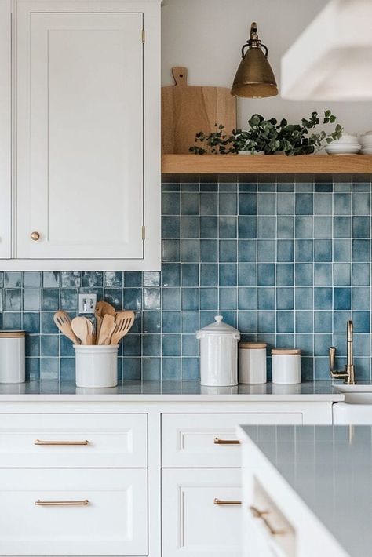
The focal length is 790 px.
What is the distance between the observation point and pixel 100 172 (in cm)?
308

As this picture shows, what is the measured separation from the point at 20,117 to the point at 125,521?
1582 mm

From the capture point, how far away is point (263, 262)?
3.43m

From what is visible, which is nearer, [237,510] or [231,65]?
[237,510]

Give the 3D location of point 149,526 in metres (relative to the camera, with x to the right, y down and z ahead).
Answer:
(-0.13, 0.90, 2.88)

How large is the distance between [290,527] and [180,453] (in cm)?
165

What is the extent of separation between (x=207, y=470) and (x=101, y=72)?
1568mm

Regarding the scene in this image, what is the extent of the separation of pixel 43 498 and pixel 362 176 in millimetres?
1787

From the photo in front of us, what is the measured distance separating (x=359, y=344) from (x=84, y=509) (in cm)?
136

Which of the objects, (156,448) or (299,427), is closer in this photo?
(299,427)

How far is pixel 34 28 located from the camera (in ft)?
10.1

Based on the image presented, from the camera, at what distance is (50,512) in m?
2.88

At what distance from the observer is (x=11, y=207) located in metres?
3.07

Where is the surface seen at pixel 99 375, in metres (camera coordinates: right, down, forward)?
(-0.34, 0.38, 3.09)

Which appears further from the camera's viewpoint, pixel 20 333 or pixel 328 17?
pixel 20 333

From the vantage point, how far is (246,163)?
3.09 meters

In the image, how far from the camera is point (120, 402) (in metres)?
2.90

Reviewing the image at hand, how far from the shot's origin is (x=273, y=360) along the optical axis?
3262mm

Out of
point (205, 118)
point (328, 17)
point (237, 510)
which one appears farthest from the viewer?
point (205, 118)

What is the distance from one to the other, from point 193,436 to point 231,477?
20cm

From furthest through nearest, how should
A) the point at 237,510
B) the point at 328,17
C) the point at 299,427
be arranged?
the point at 237,510
the point at 299,427
the point at 328,17

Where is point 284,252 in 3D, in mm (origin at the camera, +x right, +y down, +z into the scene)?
(427, -114, 3436)

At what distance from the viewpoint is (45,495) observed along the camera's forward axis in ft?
9.43
